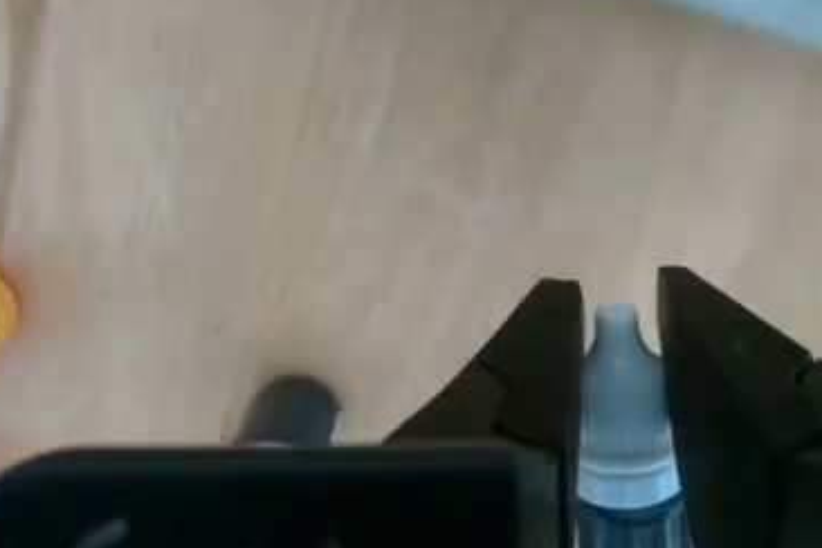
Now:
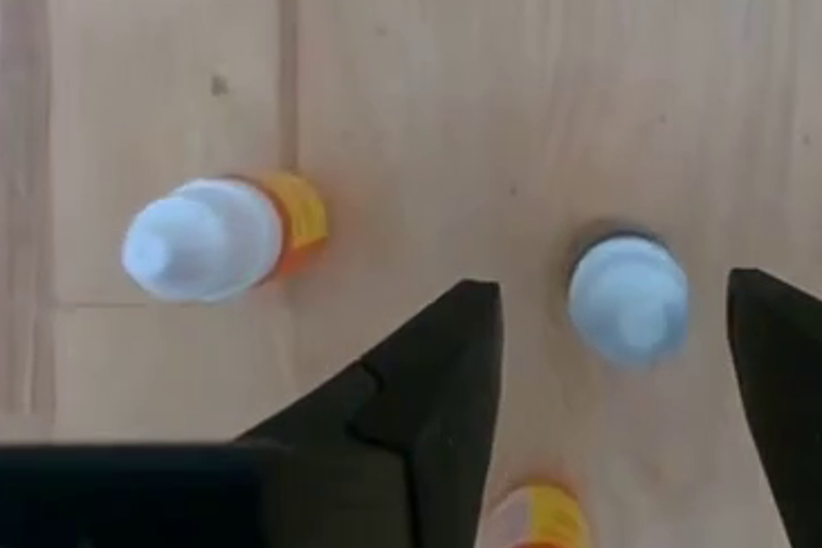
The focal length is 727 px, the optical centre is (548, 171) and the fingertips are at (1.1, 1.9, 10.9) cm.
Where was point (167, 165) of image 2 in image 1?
out of view
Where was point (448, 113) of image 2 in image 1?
[170, 246]
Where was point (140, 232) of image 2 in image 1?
out of view
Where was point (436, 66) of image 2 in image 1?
[169, 201]
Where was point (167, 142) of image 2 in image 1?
out of view
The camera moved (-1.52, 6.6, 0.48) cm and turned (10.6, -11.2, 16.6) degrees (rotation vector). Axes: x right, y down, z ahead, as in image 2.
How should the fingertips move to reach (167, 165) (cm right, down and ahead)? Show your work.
In image 1: out of view, so can't triangulate
Estimated depth ~ 13.5 cm
Right of the camera = (x - centre x) * depth / focal length = (167 - 548) * 13.5 / 727 = -7.1 cm
Down from the camera = (y - centre y) * depth / focal length = (165 - 171) * 13.5 / 727 = -0.1 cm
Offset = (right, down, depth) - fingertips = (-7.1, -0.1, 13.5) - (1.1, 1.9, 10.9) = (-8.2, -2.0, 2.6) cm
Between the fingers? no
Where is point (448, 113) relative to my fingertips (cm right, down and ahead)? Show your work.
In image 1: (170, 246)
Lens distortion: small
With the camera's turn undone = (170, 246) rotated by (-10.6, 11.2, -16.6) degrees = (375, 458)
Disparity in y = 458 - 113 = 345 px
Pixels from centre = 458 - 171 = 287 px
Depth = (focal length * move down - pixels from centre * move ahead) / disparity = (727 * 6.6 - 287 * 0.48) / 345 = (4798.2 - 137.76) / 345 = 4660.44 / 345 = 13.5 cm
Right of the camera = (x - centre x) * depth / focal length = (448 - 548) * 13.5 / 727 = -1.9 cm
Down from the camera = (y - centre y) * depth / focal length = (113 - 171) * 13.5 / 727 = -1.1 cm
Offset = (right, down, depth) - fingertips = (-1.9, -1.1, 13.5) - (1.1, 1.9, 10.9) = (-3.0, -3.0, 2.6) cm
Between the fingers? no
